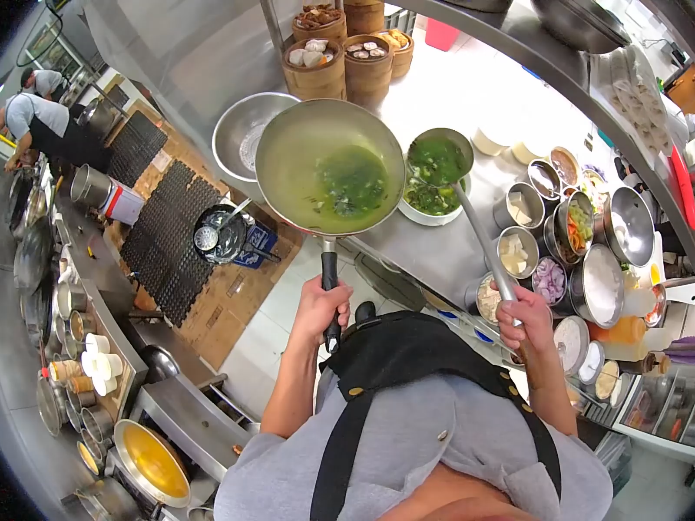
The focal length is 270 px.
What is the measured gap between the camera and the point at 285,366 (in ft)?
1.227

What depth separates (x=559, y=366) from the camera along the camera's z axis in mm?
280

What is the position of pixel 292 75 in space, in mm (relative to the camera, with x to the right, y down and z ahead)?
(-132, -418, 499)

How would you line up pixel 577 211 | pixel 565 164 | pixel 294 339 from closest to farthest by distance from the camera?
pixel 294 339 < pixel 577 211 < pixel 565 164

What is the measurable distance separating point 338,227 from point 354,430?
37.3 centimetres

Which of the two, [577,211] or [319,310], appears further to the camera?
[577,211]

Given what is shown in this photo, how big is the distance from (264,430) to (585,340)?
771 mm

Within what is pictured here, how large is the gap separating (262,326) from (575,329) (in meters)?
1.396

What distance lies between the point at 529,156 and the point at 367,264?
72.0 cm

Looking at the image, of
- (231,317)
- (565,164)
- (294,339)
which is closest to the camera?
(294,339)

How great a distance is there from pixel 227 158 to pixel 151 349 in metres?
1.104

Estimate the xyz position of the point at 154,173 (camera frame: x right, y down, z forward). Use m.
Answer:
(-1.524, -0.661, 1.621)

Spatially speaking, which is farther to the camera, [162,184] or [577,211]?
[162,184]

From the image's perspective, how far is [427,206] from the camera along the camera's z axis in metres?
0.584

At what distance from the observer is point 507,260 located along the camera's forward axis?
0.577 metres

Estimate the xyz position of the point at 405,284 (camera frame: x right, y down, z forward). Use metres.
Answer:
(0.225, 0.094, 1.030)

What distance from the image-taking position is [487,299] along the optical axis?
53.2 centimetres

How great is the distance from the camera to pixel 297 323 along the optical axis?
37.7 cm

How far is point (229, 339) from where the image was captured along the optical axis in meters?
1.425

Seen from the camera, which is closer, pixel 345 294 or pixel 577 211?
pixel 345 294

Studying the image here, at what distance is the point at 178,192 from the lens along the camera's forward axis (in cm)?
154.4

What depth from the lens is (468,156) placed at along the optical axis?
0.465 meters

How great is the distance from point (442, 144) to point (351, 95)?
33.2cm
